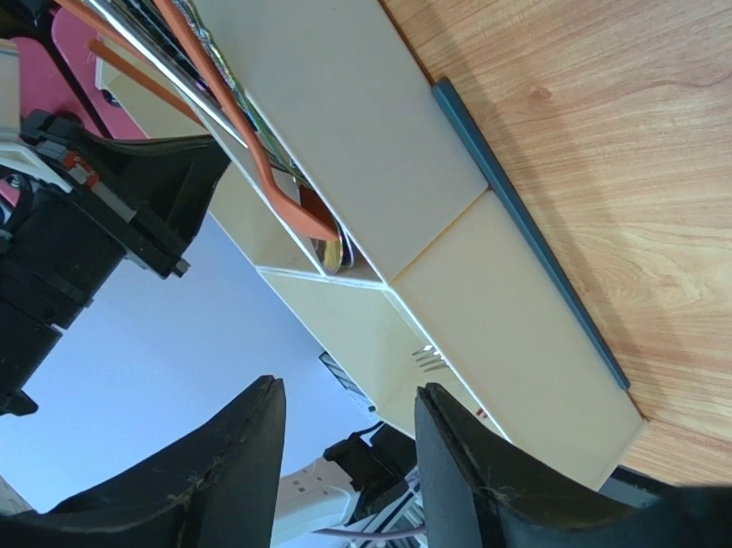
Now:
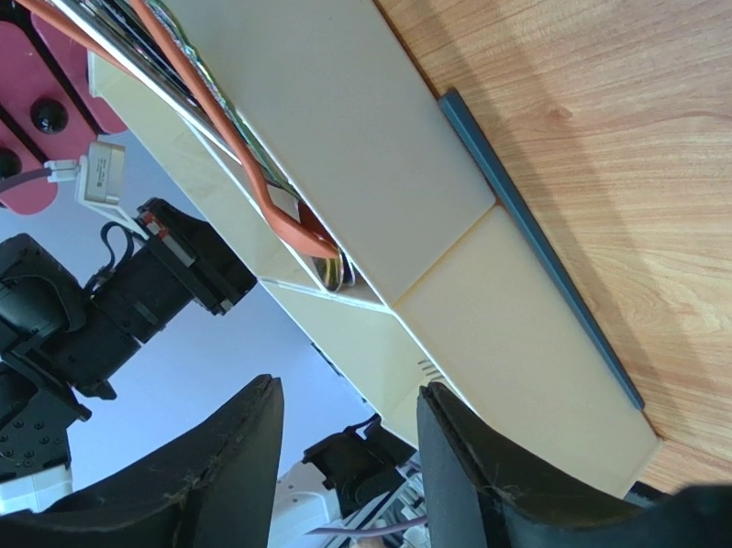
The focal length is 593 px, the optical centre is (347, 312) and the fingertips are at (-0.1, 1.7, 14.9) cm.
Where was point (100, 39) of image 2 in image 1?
[115, 24]
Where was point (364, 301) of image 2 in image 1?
[363, 281]
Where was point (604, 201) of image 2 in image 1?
[586, 178]
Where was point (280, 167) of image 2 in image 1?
[286, 149]
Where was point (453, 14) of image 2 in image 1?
[445, 3]
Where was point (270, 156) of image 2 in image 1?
[276, 138]
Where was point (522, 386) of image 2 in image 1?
[512, 365]
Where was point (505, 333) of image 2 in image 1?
[497, 313]
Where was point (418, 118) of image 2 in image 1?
[415, 106]
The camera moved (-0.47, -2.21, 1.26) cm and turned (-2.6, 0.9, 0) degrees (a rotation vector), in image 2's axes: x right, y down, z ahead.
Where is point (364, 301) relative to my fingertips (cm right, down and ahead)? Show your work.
Same point in image 1: (363, 281)
Lens distortion: small
With the camera's turn undone = (363, 281) rotated by (2.6, -0.9, 0) degrees = (354, 254)
Shift in y = 254 - 301 = -47 px
Pixels from centre = 254 - 312 = -58 px
Depth = (focal length * move down - pixels from centre * move ahead) / shift = (593 * (-2.21) - (-58) * 1.26) / (-47) = (-1310.53 - (-73.08)) / (-47) = -1237.45 / (-47) = 26.3 cm
Right of the camera = (x - centre x) * depth / focal length = (364 - 347) * 26.3 / 593 = 0.8 cm
Down from the camera = (y - centre y) * depth / focal length = (301 - 312) * 26.3 / 593 = -0.5 cm
Offset = (right, down, depth) - fingertips = (0.8, -0.5, 26.3) - (-0.1, 1.7, 14.9) = (0.9, -2.2, 11.4) cm
Between the fingers? no
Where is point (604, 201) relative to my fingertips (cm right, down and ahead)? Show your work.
Same point in image 1: (586, 178)
Lens distortion: small
With the camera's turn undone = (586, 178) rotated by (2.6, -0.9, 0) degrees = (578, 150)
Shift in y = 150 - 201 = -51 px
Pixels from centre = 150 - 312 = -162 px
Depth = (focal length * move down - pixels from centre * move ahead) / shift = (593 * (-2.21) - (-162) * 1.26) / (-51) = (-1310.53 - (-204.12)) / (-51) = -1106.41 / (-51) = 21.7 cm
Right of the camera = (x - centre x) * depth / focal length = (604 - 347) * 21.7 / 593 = 9.4 cm
Down from the camera = (y - centre y) * depth / focal length = (201 - 312) * 21.7 / 593 = -4.1 cm
Offset = (right, down, depth) - fingertips = (9.4, -4.1, 21.7) - (-0.1, 1.7, 14.9) = (9.5, -5.8, 6.8) cm
Between the fingers? no
